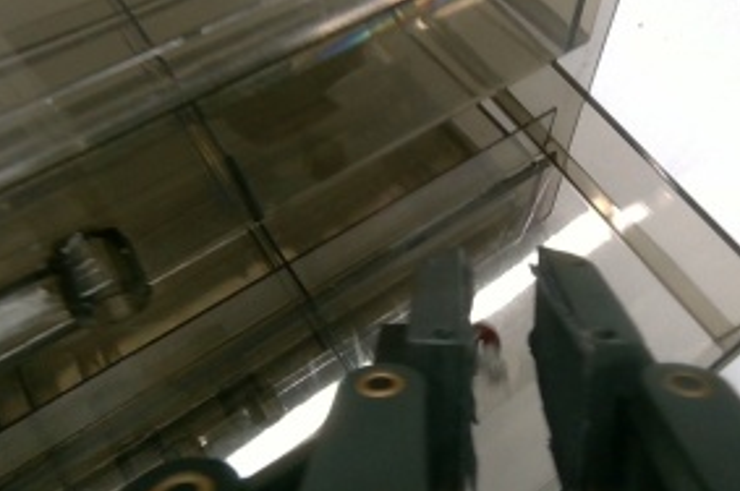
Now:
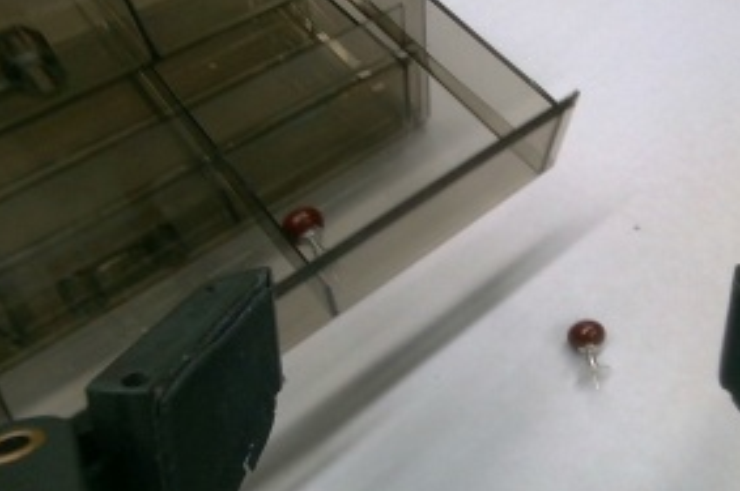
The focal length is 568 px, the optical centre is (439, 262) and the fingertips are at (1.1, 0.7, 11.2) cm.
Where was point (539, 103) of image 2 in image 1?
out of view
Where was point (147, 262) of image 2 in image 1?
[218, 412]
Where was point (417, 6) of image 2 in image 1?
[571, 108]
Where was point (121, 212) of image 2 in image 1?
[200, 373]
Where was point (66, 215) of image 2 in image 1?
[137, 388]
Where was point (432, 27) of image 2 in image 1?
[585, 130]
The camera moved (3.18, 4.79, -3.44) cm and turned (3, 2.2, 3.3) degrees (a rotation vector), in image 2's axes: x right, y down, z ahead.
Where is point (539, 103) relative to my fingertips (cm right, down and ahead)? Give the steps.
In image 1: out of view, so can't triangulate
Depth by eye: about 14.7 cm
Right of the camera = (x - centre x) * depth / focal length = (539 - 439) * 14.7 / 568 = 2.6 cm
Down from the camera = (y - centre y) * depth / focal length = (103 - 262) * 14.7 / 568 = -4.1 cm
From the fingertips = (right, down, depth) - fingertips = (2.6, -4.1, 14.7) - (1.1, 0.7, 11.2) = (1.5, -4.8, 3.5) cm
Between the fingers? no
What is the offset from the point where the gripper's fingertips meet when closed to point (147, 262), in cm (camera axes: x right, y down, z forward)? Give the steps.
In image 1: (218, 412)
Lens distortion: small
Without the rotation = (218, 412) rotated by (-3, -2.2, -3.3) degrees = (199, 461)
Shift in y = 461 - 262 = 199 px
Pixels from centre = 461 - 262 = 199 px
Depth = (focal length * move down - pixels from centre * move ahead) / shift = (568 * 4.79 - 199 * (-3.44)) / 199 = (2720.72 - (-684.56)) / 199 = 3405.28 / 199 = 17.1 cm
Right of the camera = (x - centre x) * depth / focal length = (147 - 439) * 17.1 / 568 = -8.8 cm
Down from the camera = (y - centre y) * depth / focal length = (262 - 262) * 17.1 / 568 = 0.0 cm
From the fingertips = (right, down, depth) - fingertips = (-8.8, 0.0, 17.1) - (1.1, 0.7, 11.2) = (-9.9, -0.7, 5.9) cm
Between the fingers? no
